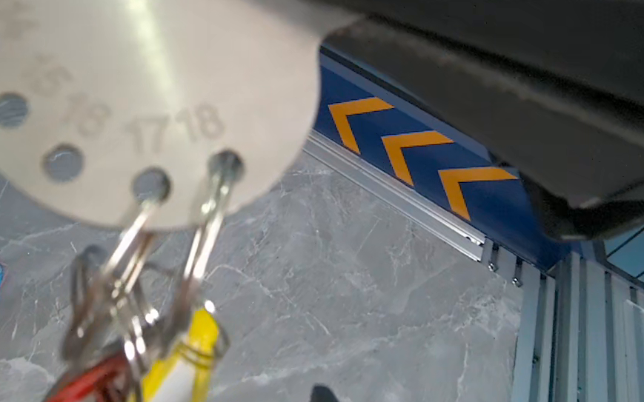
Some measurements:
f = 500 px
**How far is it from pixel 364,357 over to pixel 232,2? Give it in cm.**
47

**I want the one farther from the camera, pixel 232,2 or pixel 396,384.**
pixel 396,384

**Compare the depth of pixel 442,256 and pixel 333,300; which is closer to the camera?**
pixel 333,300

